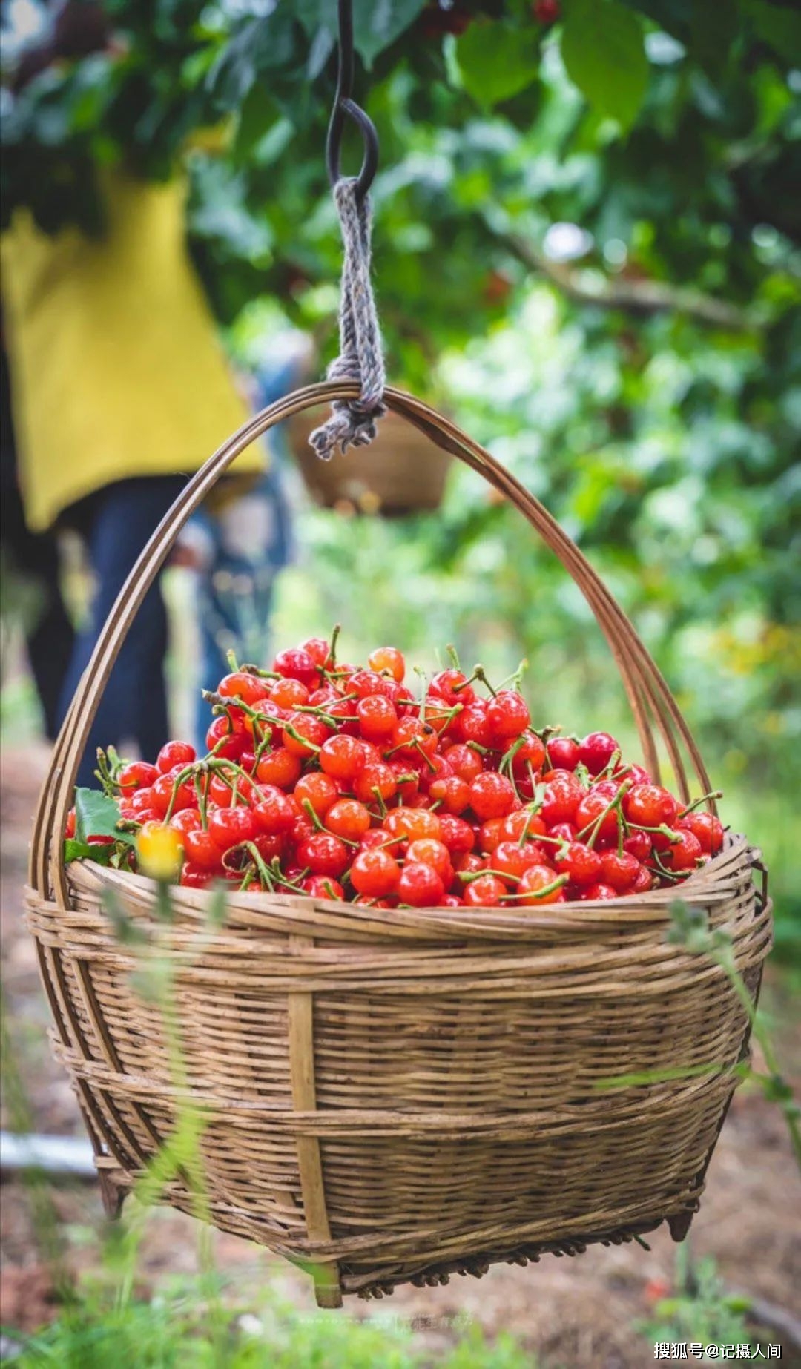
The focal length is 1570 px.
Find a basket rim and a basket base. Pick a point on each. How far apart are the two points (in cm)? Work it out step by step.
Basket rim: at (437, 920), depth: about 52.3 cm
Basket base: at (507, 1257), depth: about 58.5 cm
Offset in the image plane: about 13.7 cm
Depth offset = 58.5 - 52.3 = 6.2 cm
Total distance = sqrt(offset in the image plane^2 + depth offset^2) = sqrt(13.7^2 + 6.2^2) = 15.0 cm
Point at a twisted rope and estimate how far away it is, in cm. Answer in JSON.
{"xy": [354, 334], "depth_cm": 65.8}
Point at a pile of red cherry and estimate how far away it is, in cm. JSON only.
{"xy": [406, 793], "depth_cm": 64.9}
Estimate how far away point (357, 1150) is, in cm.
55.1
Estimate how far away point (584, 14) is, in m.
0.801
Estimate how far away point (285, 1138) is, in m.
0.553
